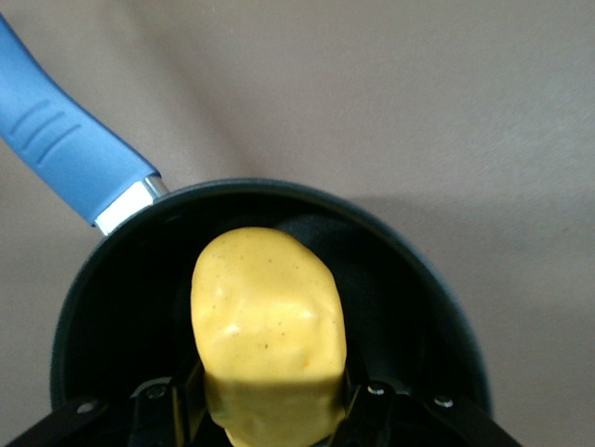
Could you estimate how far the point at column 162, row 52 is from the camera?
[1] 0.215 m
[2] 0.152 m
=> [1]
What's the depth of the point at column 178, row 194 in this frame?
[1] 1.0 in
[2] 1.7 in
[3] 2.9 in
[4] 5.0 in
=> [4]
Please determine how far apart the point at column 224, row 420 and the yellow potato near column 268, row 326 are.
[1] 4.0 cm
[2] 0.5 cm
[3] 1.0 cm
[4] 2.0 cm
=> [1]
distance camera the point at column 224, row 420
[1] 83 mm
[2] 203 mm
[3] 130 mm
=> [3]
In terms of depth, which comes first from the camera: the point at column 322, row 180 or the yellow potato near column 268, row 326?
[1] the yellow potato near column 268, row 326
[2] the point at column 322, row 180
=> [1]
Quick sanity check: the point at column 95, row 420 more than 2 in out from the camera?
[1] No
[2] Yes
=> [2]
